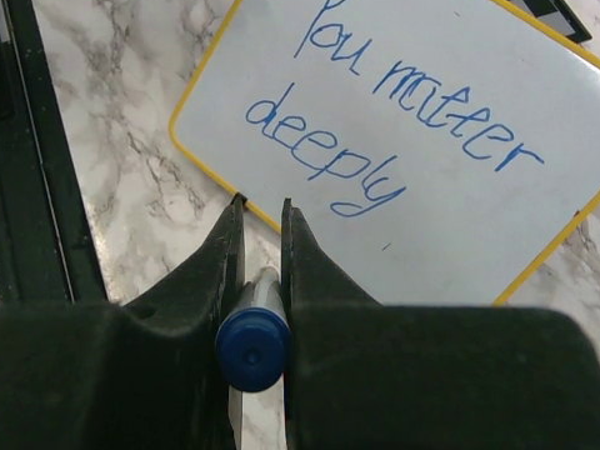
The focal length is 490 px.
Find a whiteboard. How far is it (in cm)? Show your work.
Position in the image: (440, 135)
Edges: (228, 16), (570, 230)
Size in pixels = √((570 - 228)² + (230 - 16)²) = 403 px
Real size ≈ 34.6 cm
Depth = focal length · real size / size in pixels = 490 · 34.6 / 403 = 42.1 cm
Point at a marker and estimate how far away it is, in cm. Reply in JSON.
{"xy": [254, 335], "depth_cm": 6.7}
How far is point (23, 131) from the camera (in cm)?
54.9
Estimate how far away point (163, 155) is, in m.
0.542
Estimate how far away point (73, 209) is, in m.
0.513
